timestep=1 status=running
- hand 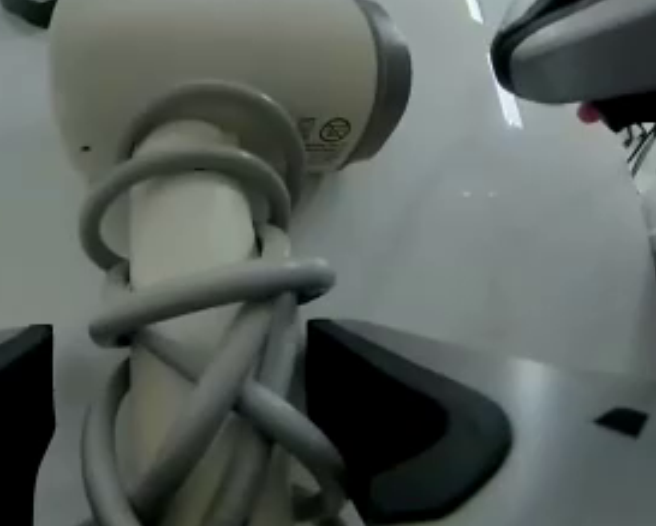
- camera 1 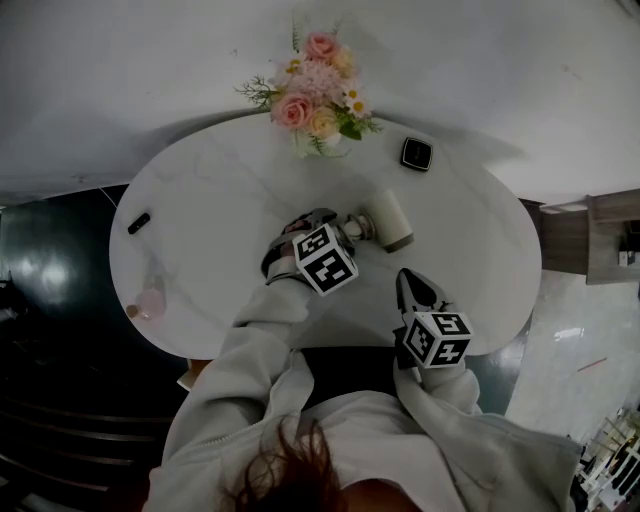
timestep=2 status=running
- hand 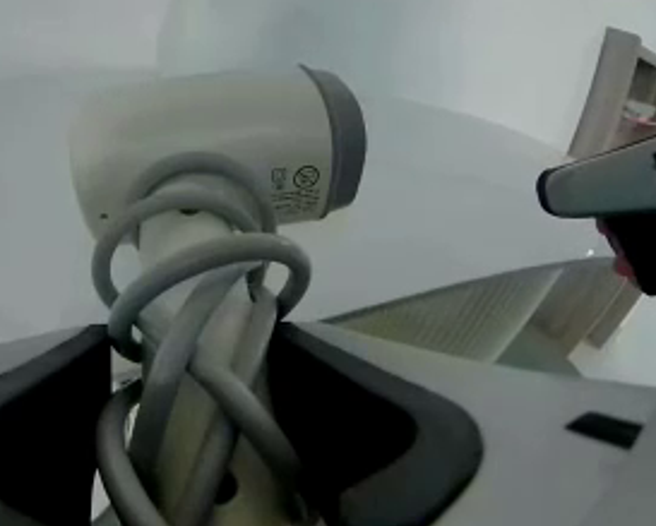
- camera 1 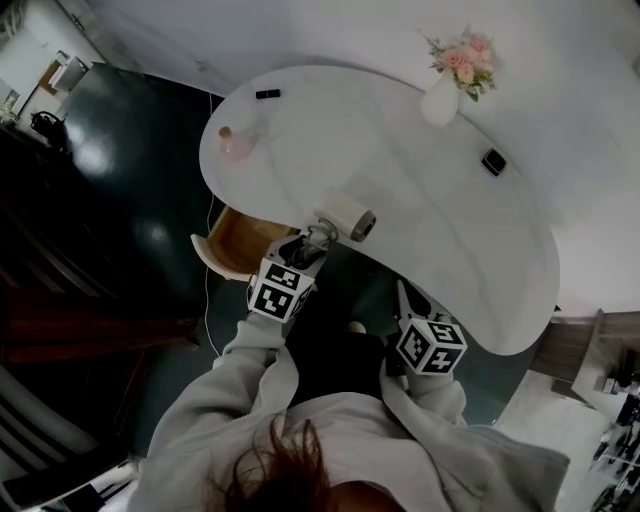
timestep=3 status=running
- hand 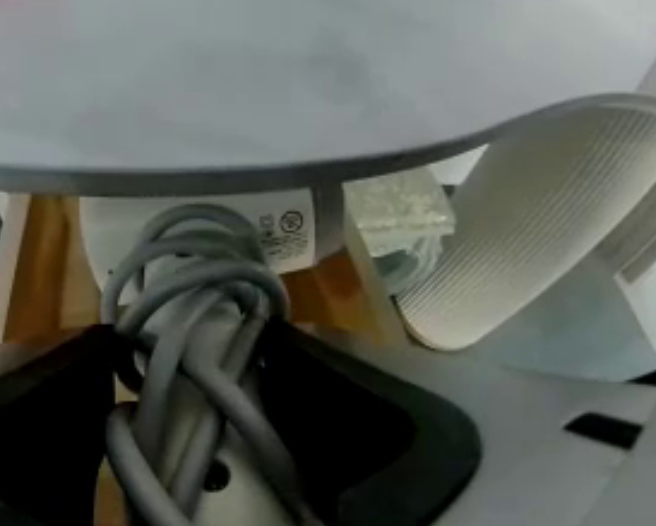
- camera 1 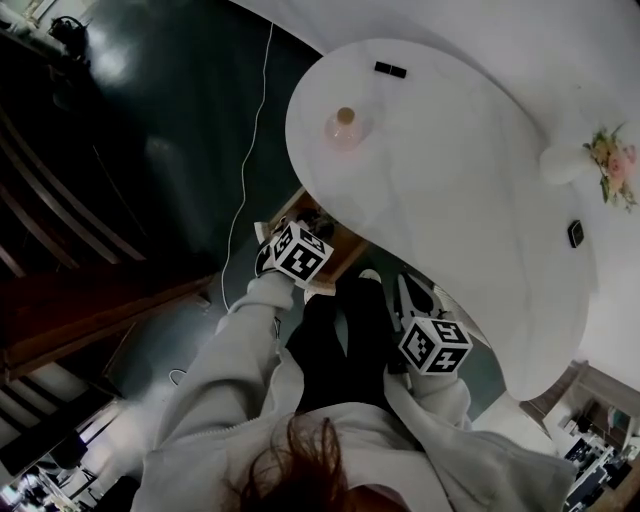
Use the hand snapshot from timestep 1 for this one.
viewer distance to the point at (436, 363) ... 3.7 inches
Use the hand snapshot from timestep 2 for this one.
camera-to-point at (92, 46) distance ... 17.1 inches
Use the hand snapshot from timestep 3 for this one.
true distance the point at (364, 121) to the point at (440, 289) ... 30.4 inches
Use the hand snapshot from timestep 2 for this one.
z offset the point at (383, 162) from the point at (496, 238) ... 2.9 inches
